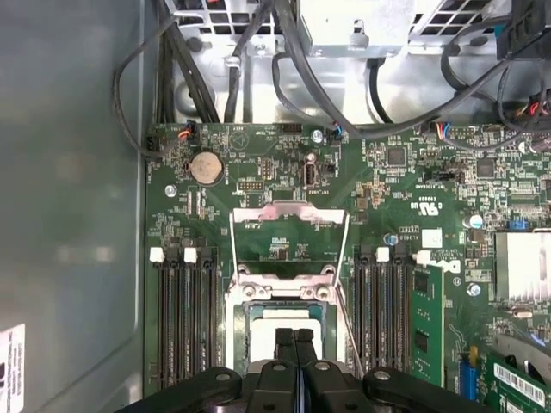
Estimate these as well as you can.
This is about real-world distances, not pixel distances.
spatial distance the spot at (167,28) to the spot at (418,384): 9 inches.
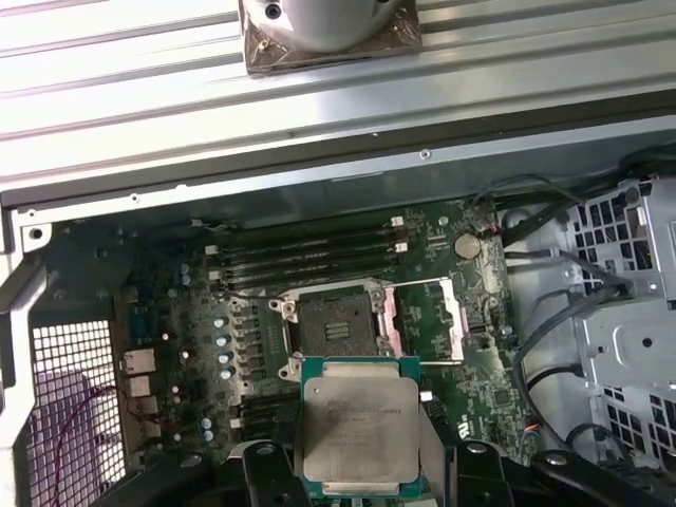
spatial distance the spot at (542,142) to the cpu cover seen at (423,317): 7 inches.
